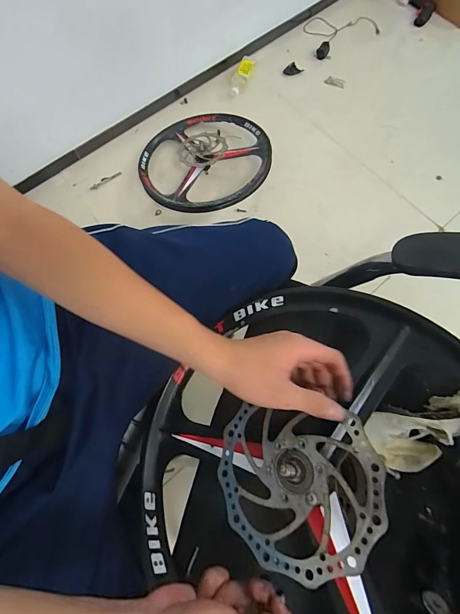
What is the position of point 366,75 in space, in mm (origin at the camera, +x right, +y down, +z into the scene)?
(513, -876, 1180)

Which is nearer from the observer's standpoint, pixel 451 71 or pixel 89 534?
pixel 89 534

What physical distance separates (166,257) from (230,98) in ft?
3.215

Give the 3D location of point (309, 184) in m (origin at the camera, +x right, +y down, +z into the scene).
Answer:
(0.264, -0.420, 1.103)

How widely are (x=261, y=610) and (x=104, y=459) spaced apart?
215mm

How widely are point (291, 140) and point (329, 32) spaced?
1.985ft

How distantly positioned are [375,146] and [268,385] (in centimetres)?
112.1

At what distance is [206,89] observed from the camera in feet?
3.625

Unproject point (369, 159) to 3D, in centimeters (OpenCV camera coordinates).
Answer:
(47.1, -51.1, 112.1)

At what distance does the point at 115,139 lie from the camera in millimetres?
1060

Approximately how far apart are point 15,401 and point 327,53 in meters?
1.495

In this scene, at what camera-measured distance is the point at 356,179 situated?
110.3cm

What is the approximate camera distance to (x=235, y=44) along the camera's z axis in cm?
132.2

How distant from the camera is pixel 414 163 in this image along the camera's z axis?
1.111 meters

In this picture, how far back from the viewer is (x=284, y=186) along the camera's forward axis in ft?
3.600

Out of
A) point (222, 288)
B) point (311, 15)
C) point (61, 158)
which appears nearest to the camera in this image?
point (222, 288)

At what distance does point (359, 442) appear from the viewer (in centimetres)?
35.0

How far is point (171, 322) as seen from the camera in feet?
1.067

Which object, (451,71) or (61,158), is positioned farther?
(451,71)

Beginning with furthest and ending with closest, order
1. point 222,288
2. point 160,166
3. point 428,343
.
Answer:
point 160,166 > point 222,288 > point 428,343

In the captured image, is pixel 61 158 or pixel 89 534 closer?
pixel 89 534

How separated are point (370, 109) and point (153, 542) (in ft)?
4.394

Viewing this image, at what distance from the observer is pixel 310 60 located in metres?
1.192
